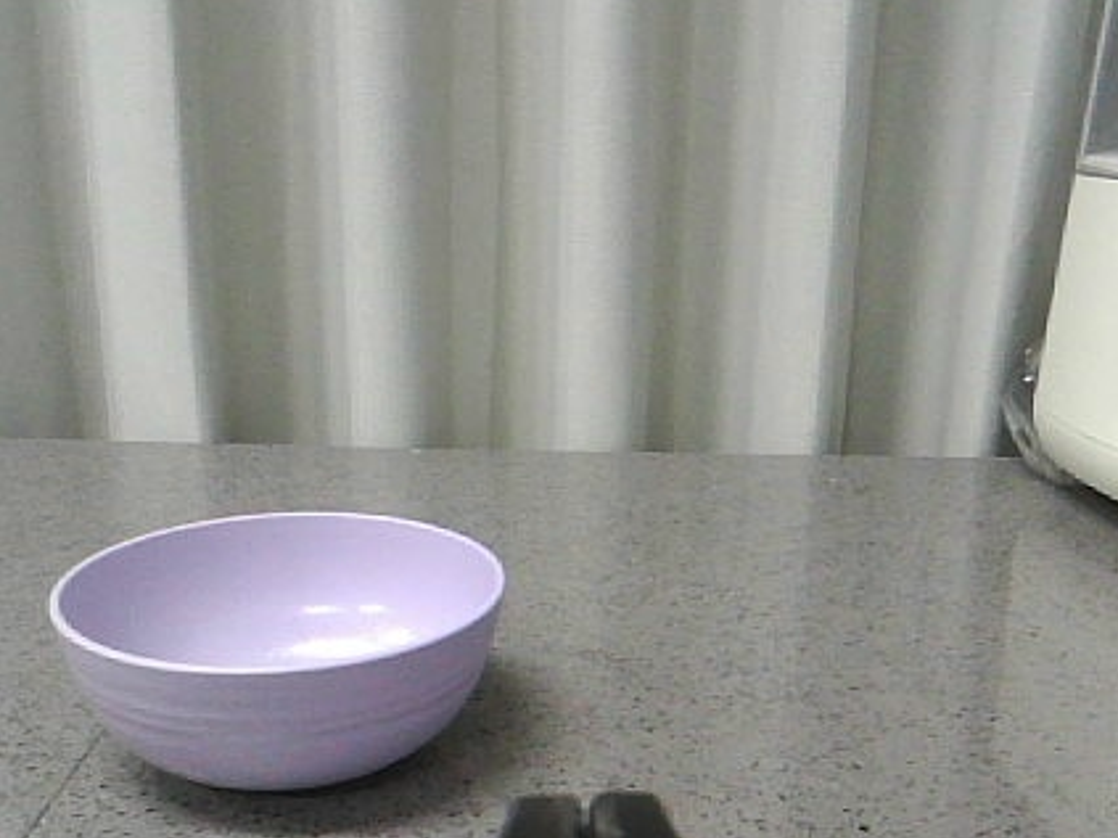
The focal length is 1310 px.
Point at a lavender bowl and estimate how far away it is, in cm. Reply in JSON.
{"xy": [363, 606], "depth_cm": 45.7}
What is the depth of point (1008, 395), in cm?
76.9
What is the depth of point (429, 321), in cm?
77.2
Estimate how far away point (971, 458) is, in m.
0.782
